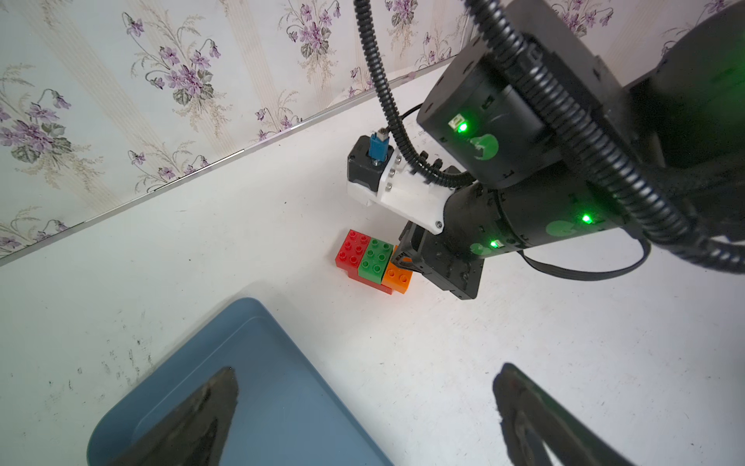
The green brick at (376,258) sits 24.0 cm from the gripper's fingertips.
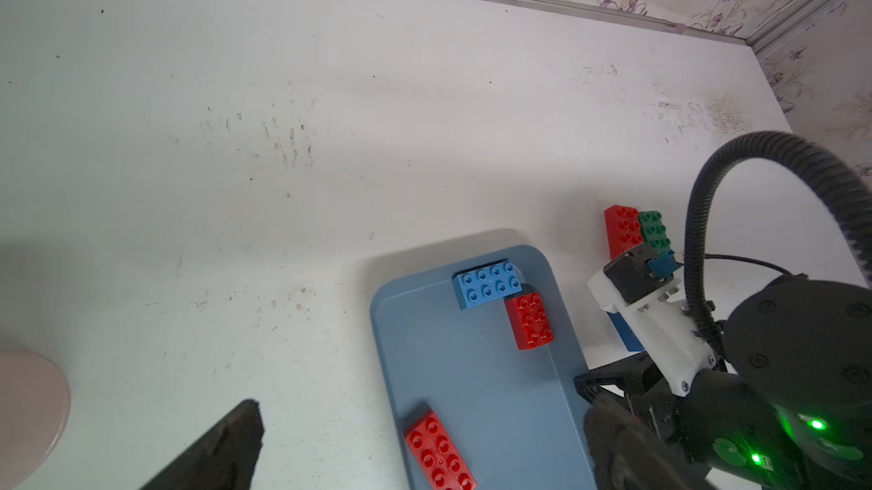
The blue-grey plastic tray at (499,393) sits 25.8 cm from the gripper's fingertips.
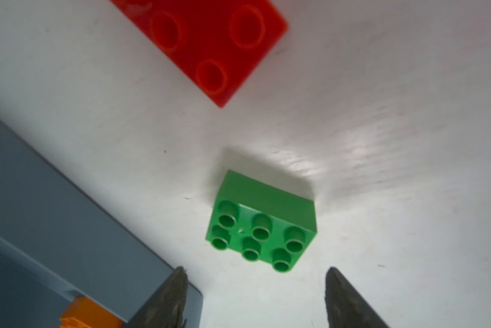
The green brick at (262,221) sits 2.6 cm from the gripper's fingertips.
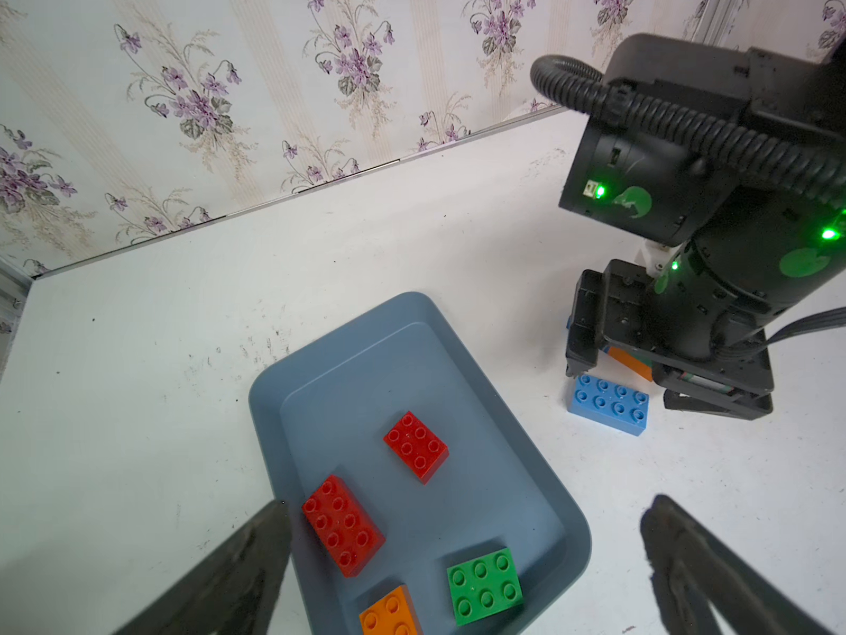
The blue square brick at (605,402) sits 24.9 cm from the gripper's fingertips.
